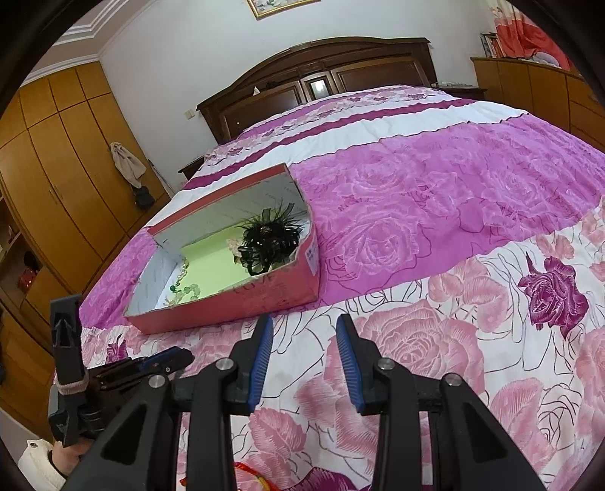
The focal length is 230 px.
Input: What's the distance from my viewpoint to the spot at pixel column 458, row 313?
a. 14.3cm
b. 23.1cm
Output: a
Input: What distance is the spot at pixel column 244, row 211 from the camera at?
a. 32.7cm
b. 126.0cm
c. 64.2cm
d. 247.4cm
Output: a
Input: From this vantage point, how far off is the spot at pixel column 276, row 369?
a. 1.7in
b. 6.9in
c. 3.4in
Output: b
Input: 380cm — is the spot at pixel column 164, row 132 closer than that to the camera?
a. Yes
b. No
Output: a
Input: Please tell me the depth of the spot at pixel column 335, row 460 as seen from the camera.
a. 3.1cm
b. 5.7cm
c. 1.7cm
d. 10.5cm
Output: d
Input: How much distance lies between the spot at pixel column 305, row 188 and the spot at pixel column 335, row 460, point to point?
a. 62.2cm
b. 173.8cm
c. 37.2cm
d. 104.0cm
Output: c
